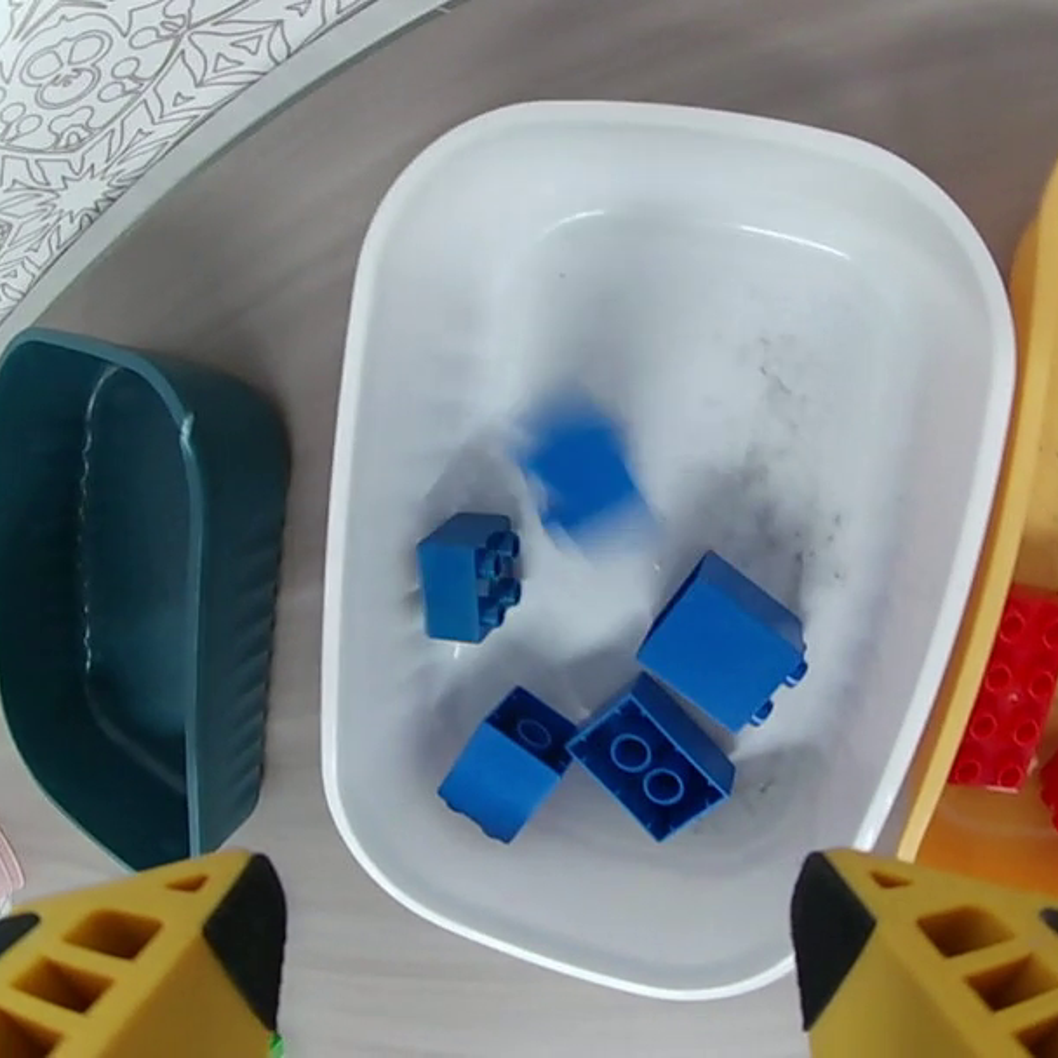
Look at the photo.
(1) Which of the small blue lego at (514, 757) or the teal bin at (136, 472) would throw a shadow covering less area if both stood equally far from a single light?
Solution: the small blue lego
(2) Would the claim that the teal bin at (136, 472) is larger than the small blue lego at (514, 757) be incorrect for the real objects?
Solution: no
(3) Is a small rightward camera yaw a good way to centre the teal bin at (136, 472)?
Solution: no
